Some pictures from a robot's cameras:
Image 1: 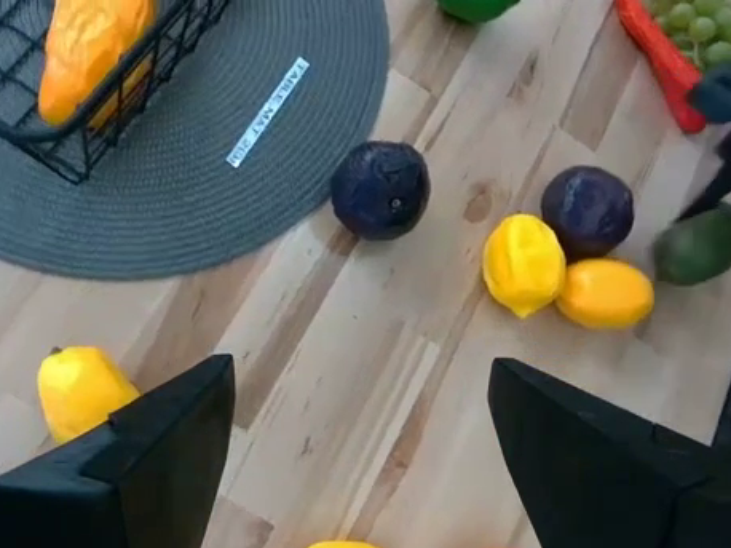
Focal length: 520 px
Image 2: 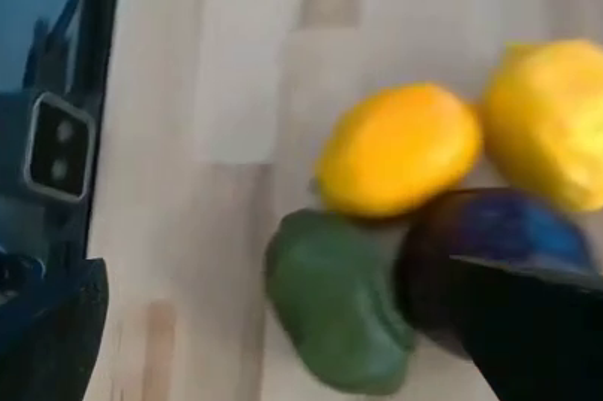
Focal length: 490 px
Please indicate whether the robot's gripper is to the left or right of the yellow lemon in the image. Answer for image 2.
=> left
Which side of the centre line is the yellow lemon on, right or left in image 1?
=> right
